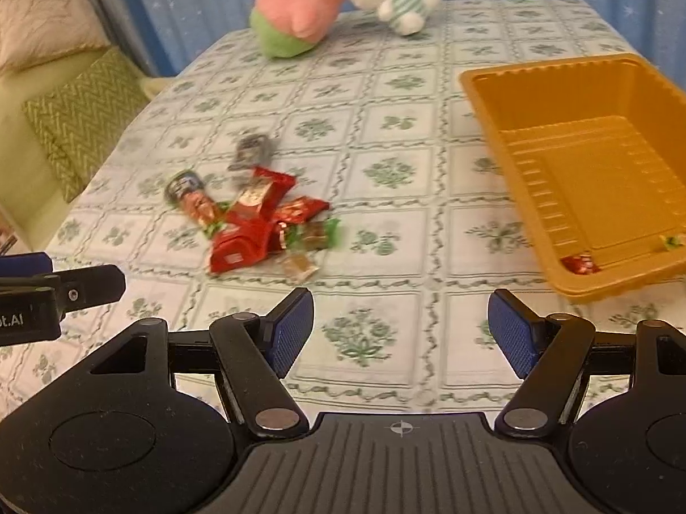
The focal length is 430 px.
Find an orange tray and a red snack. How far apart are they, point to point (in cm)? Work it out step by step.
Orange tray: pixel (611, 162), depth ≈ 36.7 cm
Red snack: pixel (303, 208), depth ≈ 35.3 cm
Difference across the image ≈ 28.5 cm
Depth difference = 36.7 − 35.3 = 1.4 cm
Straight-line distance = √(difference across the image² + depth difference²) = √(28.5² + 1.4²) = 28.5 cm
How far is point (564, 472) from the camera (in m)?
0.045
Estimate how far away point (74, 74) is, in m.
1.032
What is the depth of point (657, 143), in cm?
36.3
